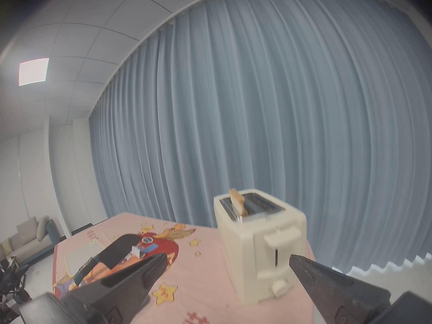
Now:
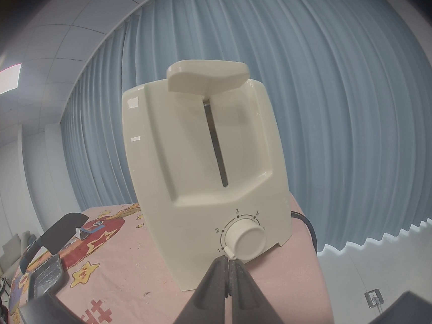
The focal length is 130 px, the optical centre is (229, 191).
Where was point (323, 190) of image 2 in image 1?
[337, 220]
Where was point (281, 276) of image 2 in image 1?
[295, 299]
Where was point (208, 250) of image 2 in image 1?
[267, 288]
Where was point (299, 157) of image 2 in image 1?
[319, 190]
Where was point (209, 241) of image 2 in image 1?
[269, 285]
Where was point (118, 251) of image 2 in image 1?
[190, 276]
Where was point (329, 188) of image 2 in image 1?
[343, 219]
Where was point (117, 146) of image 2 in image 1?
[149, 154]
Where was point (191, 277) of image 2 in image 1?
[256, 298]
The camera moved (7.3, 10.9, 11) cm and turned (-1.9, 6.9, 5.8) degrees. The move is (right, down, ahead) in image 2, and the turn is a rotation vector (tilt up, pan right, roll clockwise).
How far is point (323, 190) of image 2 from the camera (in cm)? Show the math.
Same point in image 1: (337, 220)
Lens distortion: too large to triangulate
Depth ≈ 70.7 cm
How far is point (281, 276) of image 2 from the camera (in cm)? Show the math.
Same point in image 1: (295, 299)
Lens distortion: too large to triangulate
Depth ≈ 9.3 cm
